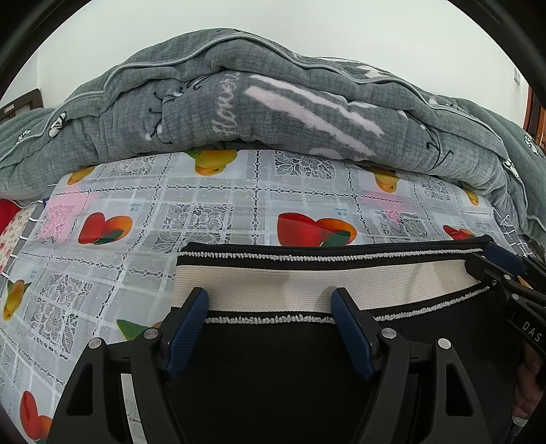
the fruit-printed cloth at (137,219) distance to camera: 20.2 centimetres
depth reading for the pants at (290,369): 9.2 centimetres
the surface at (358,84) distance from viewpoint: 21.7 centimetres
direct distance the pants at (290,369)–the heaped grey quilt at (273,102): 24.8 centimetres
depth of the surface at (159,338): 6.8 centimetres
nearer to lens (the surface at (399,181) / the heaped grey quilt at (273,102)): the heaped grey quilt at (273,102)
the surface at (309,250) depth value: 12.8 centimetres
